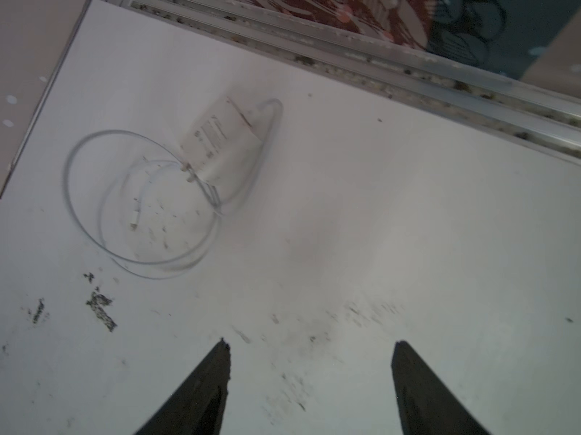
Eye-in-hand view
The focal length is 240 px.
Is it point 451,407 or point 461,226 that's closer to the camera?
Point 451,407

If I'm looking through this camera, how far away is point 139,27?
About 29.6 cm

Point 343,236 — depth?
About 19.2 cm

